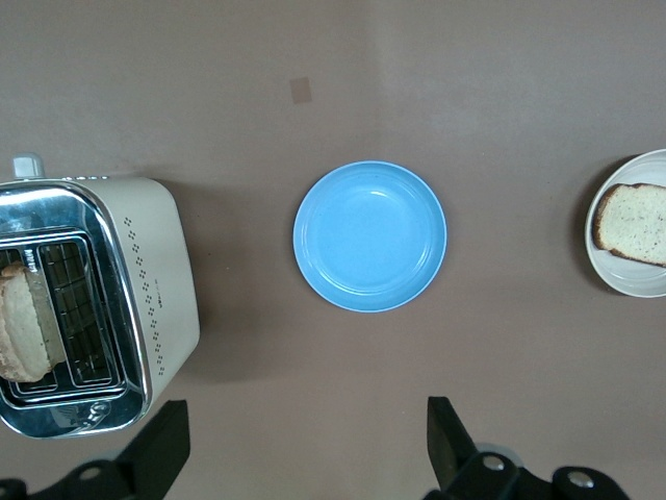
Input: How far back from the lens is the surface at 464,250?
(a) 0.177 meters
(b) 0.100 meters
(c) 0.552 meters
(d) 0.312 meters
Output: c
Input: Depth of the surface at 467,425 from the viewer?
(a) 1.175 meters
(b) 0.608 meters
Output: b
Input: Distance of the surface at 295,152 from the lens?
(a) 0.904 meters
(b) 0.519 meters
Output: b
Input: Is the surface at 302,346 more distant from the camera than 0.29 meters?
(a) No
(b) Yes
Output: b
